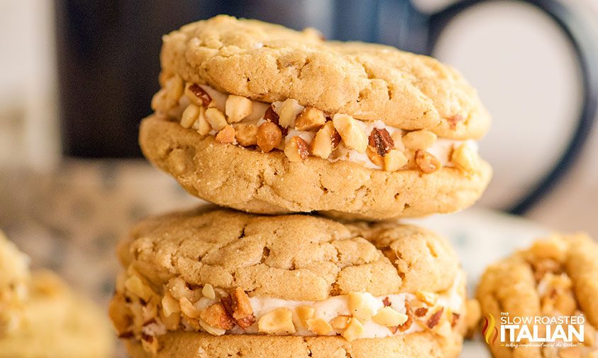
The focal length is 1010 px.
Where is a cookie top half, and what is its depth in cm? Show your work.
Location: (284, 279)
Edges: (122, 276), (462, 282)
Apparent size = √((462 − 122)² + (282 − 276)²) = 340 px
True size ≈ 6.9 cm
Depth = focal length × true size ÷ apparent size = 1010 × 6.9 ÷ 340 = 20.5 cm
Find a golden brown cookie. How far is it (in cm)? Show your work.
Location: (301, 179)
Edges: (145, 153), (472, 202)
Apparent size = √((472 − 145)² + (202 − 153)²) = 331 px
True size ≈ 6.6 cm
Depth = focal length × true size ÷ apparent size = 1010 × 6.6 ÷ 331 = 20.1 cm
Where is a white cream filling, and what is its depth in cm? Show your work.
Location: (341, 150)
Edges: (181, 97), (477, 150)
Apparent size = √((477 − 181)² + (150 − 97)²) = 301 px
True size ≈ 6.0 cm
Depth = focal length × true size ÷ apparent size = 1010 × 6.0 ÷ 301 = 20.1 cm
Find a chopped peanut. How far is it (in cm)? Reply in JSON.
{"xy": [350, 132], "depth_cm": 19.6}
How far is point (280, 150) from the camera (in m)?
0.202
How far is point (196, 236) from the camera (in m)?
0.210
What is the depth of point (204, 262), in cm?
20.2
